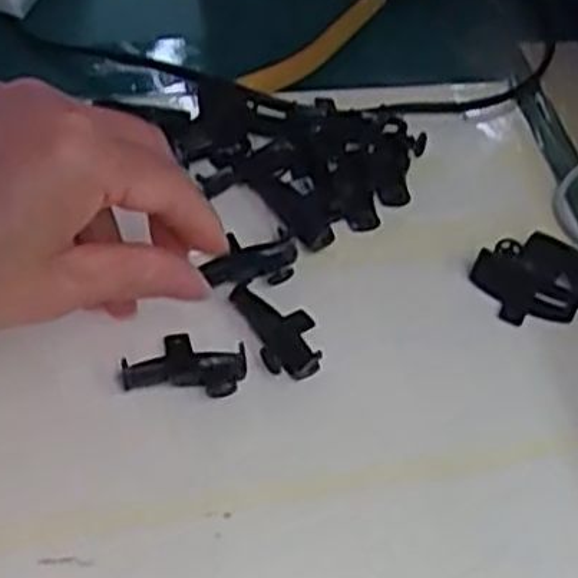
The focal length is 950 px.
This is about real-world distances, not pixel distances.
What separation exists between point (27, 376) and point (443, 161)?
7.65 inches

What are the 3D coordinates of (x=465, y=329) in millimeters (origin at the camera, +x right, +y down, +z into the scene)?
(65, 15, 357)

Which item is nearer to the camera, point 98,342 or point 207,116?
point 98,342

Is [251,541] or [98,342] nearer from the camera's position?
[251,541]

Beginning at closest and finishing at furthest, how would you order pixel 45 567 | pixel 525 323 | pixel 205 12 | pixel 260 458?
pixel 45 567, pixel 260 458, pixel 525 323, pixel 205 12

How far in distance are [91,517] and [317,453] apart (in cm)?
7.6

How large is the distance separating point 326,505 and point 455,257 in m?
0.119

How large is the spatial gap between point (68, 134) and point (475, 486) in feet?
0.569

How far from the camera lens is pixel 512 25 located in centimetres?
47.7

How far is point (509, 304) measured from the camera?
36.2cm

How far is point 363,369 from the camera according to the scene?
34.1cm

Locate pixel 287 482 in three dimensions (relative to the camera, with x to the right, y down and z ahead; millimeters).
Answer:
(0, 63, 307)

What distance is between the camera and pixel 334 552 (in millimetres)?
294

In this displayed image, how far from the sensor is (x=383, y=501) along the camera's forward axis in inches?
12.18

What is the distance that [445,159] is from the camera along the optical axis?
0.404 metres

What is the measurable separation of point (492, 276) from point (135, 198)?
15.3 centimetres

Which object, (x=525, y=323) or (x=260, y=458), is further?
(x=525, y=323)

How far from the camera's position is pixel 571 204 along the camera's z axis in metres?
0.397

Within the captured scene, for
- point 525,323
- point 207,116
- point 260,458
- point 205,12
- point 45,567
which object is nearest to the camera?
point 45,567

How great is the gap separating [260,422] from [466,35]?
24.0 cm

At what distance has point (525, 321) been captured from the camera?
360 mm

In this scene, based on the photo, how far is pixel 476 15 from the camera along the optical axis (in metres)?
0.477

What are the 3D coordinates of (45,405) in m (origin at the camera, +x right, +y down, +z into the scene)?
(-0.081, 0.039, 0.312)
